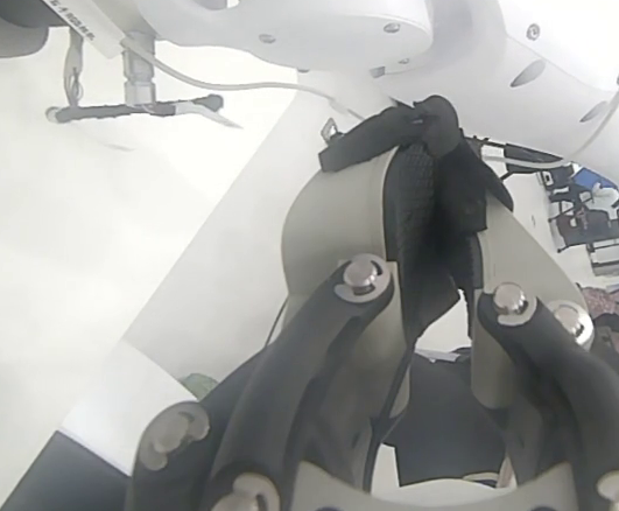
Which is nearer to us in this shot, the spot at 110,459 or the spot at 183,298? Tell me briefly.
Closer: the spot at 110,459

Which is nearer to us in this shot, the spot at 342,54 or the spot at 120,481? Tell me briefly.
Closer: the spot at 342,54

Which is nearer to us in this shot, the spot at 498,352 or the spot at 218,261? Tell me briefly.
Closer: the spot at 498,352

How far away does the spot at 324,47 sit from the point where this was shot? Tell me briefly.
Looks like 186 mm.

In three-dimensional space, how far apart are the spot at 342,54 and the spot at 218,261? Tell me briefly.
Around 1288 mm.

